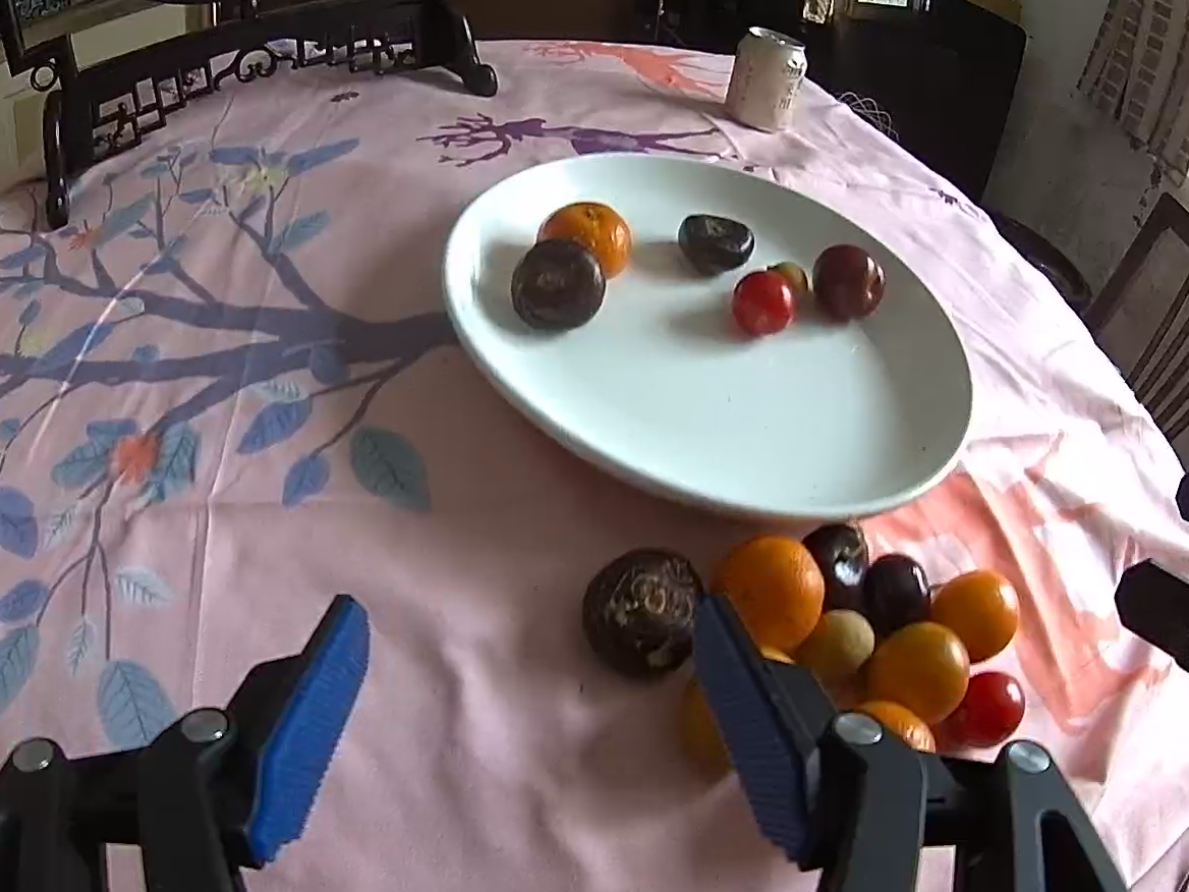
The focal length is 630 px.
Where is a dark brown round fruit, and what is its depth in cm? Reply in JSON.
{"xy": [638, 612], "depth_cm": 17.7}
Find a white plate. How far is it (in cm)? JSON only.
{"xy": [813, 419], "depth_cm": 25.2}
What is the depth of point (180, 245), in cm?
32.0
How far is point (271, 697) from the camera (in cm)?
8.2
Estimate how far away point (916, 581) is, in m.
0.185
